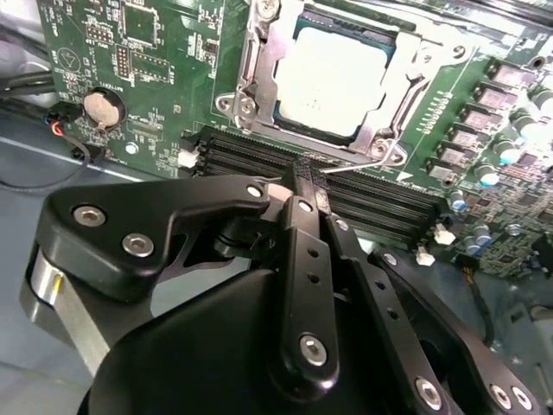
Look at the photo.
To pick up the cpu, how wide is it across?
4.8 cm
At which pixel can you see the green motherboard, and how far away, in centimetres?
(147, 51), 16.7 cm
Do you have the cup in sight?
nope
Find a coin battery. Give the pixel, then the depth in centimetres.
(103, 109), 18.6 cm
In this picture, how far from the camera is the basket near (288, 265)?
The camera can't see the basket from here.
